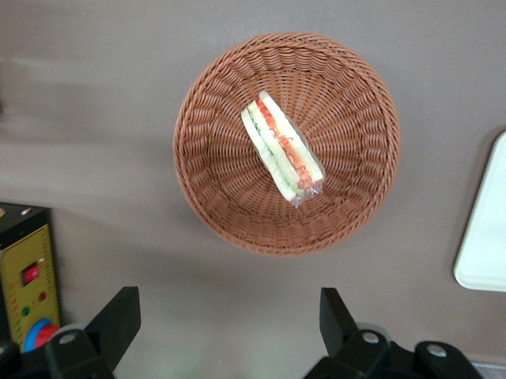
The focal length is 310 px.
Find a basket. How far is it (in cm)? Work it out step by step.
Position in the image: (324, 86)
Opposite edges: (173, 144), (399, 144)
Apparent size = 399 - 173 = 226 px
Actual size: about 28.9 cm
Distance from the camera = focal length * actual size / apparent size = 310 * 28.9 / 226 = 39.6 cm
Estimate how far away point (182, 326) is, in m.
0.560
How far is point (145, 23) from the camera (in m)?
0.407
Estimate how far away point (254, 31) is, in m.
0.404
